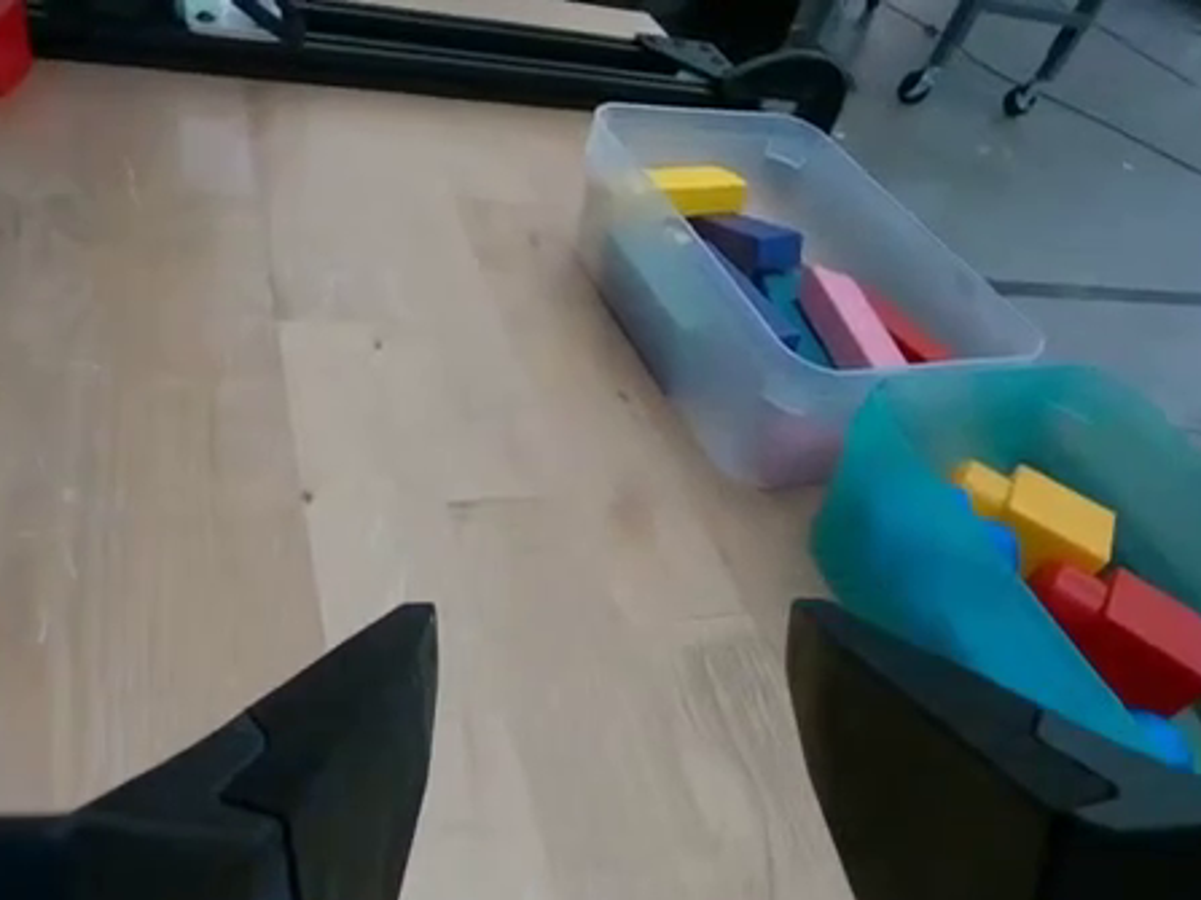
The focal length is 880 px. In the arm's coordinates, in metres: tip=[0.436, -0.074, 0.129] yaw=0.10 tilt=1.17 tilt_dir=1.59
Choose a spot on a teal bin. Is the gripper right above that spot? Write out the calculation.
Teal bin: pixel (917, 576)
Going straight down, the gripper lands: below the picture
Gap right in the picture ~ 0.131 m
Gap up in the picture ~ 0.112 m
Picture right, in the arm's axes = (cos(yaw), sin(yaw)) = (cos(0.10), sin(0.10)) = (0.995, 0.100)
Picture up, in the arm's axes = (-sin(yaw), cos(yaw)) = (-0.100, 0.995)
Move = gap right * picture right + gap up * picture up = 0.131 * (0.995, 0.100) + 0.112 * (-0.100, 0.995) = (0.119, 0.125) m
Goal = tip + move = (0.436, -0.074) + (0.119, 0.125) = (0.555, 0.051) m
Length of the move = sqrt(0.119**2 + 0.125**2) = 0.173 m
Lined up (within 0.02 m)? 0.173 >= 0.02, so no
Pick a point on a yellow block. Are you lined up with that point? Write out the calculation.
Yellow block: pixel (702, 189)
Going straight down, the gripper lands: below the picture
Gap right in the picture ~ 0.085 m
Gap up in the picture ~ 0.324 m
Picture right, in the arm's axes = (cos(yaw), sin(yaw)) = (cos(0.10), sin(0.10)) = (0.995, 0.100)
Picture up, in the arm's axes = (-sin(yaw), cos(yaw)) = (-0.100, 0.995)
Move = gap right * picture right + gap up * picture up = 0.085 * (0.995, 0.100) + 0.324 * (-0.100, 0.995) = (0.052, 0.331) m
Goal = tip + move = (0.436, -0.074) + (0.052, 0.331) = (0.488, 0.257) m
Length of the move = sqrt(0.052**2 + 0.331**2) = 0.335 m
Lined up (within 0.02 m)? 0.335 >= 0.02, so no
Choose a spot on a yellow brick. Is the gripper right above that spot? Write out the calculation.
Yellow brick: pixel (1062, 525)
Going straight down, the gripper lands: below the picture
Gap right in the picture ~ 0.204 m
Gap up in the picture ~ 0.152 m
Picture right, in the arm's axes = (cos(yaw), sin(yaw)) = (cos(0.10), sin(0.10)) = (0.995, 0.100)
Picture up, in the arm's axes = (-sin(yaw), cos(yaw)) = (-0.100, 0.995)
Move = gap right * picture right + gap up * picture up = 0.204 * (0.995, 0.100) + 0.152 * (-0.100, 0.995) = (0.188, 0.172) m
Goal = tip + move = (0.436, -0.074) + (0.188, 0.172) = (0.624, 0.098) m
Length of the move = sqrt(0.188**2 + 0.172**2) = 0.255 m
Lined up (within 0.02 m)? 0.255 >= 0.02, so no
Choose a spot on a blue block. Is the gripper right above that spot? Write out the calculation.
Blue block: pixel (756, 243)
Going straight down, the gripper lands: below the picture
Gap right in the picture ~ 0.104 m
Gap up in the picture ~ 0.282 m
Picture right, in the arm's axes = (cos(yaw), sin(yaw)) = (cos(0.10), sin(0.10)) = (0.995, 0.100)
Picture up, in the arm's axes = (-sin(yaw), cos(yaw)) = (-0.100, 0.995)
Move = gap right * picture right + gap up * picture up = 0.104 * (0.995, 0.100) + 0.282 * (-0.100, 0.995) = (0.075, 0.291) m
Goal = tip + move = (0.436, -0.074) + (0.075, 0.291) = (0.511, 0.217) m
Length of the move = sqrt(0.075**2 + 0.291**2) = 0.301 m
Lined up (within 0.02 m)? 0.301 >= 0.02, so no
